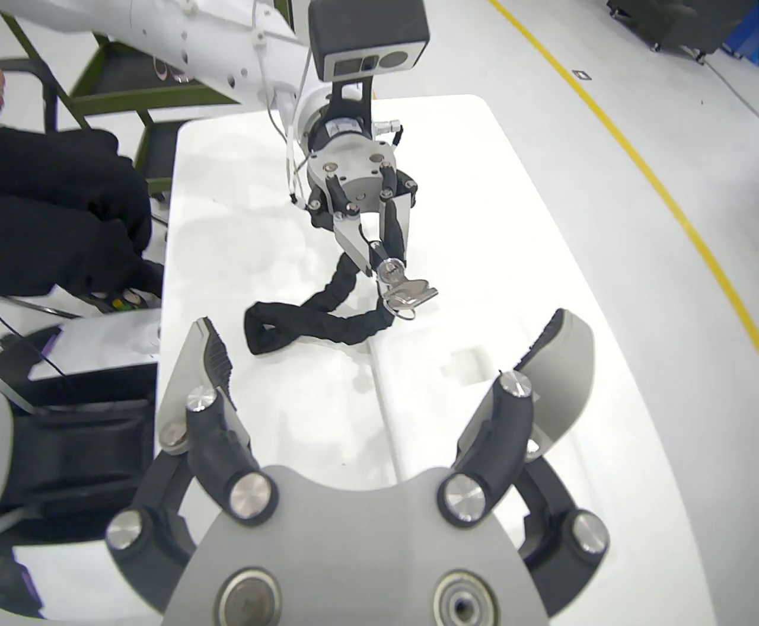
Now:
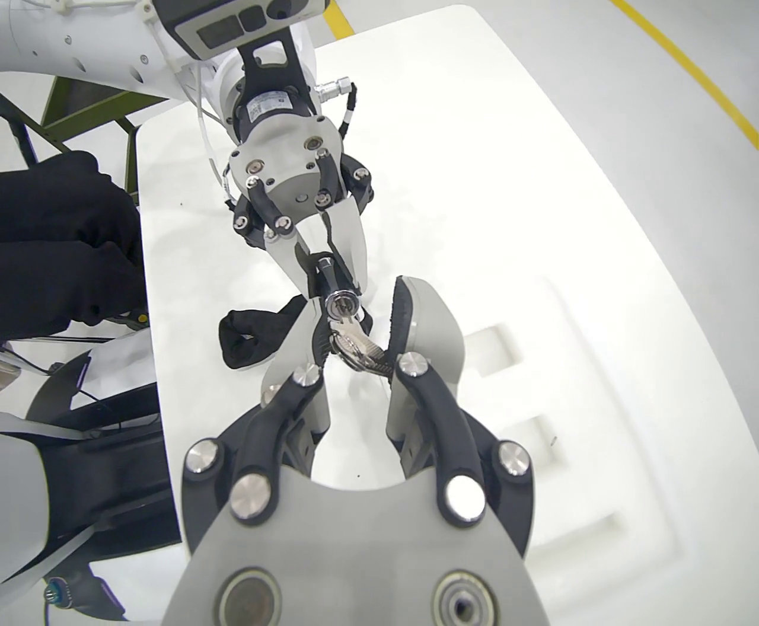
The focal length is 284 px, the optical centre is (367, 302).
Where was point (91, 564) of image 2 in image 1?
[15, 549]
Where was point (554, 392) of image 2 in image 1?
hidden
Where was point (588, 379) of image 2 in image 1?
hidden
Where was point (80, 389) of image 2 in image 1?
[47, 359]
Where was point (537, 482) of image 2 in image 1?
hidden
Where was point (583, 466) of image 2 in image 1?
hidden
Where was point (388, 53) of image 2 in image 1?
[415, 117]
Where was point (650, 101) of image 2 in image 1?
[613, 196]
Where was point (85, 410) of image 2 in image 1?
[45, 383]
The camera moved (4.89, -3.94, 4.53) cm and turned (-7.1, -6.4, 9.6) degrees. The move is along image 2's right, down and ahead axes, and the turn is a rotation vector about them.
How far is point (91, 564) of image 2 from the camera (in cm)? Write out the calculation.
Same point in image 1: (15, 549)
Lens distortion: too large to triangulate
Estimated depth ≈ 49.5 cm
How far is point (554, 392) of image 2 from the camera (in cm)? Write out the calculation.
Same point in image 1: hidden, so can't triangulate
Estimated depth ≈ 24.7 cm
